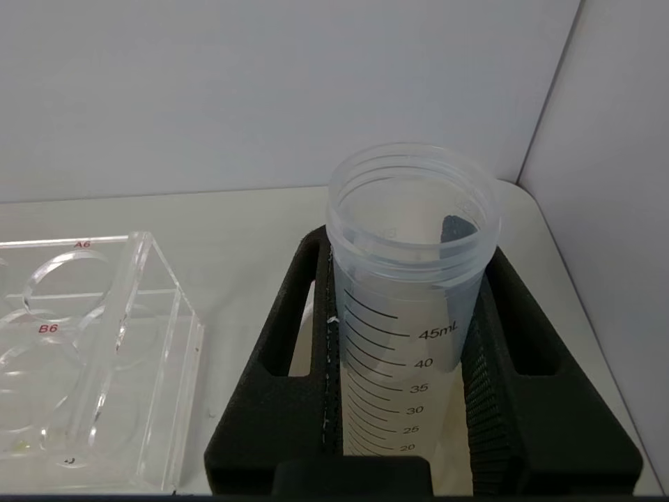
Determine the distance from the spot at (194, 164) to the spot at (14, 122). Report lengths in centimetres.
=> 9.4
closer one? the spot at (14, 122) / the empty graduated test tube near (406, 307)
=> empty graduated test tube near (406, 307)
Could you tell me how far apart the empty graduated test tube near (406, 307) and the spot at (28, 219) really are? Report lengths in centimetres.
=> 28.6
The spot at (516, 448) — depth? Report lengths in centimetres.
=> 6.8
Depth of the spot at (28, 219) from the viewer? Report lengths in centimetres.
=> 29.1
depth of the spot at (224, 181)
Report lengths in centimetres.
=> 29.3
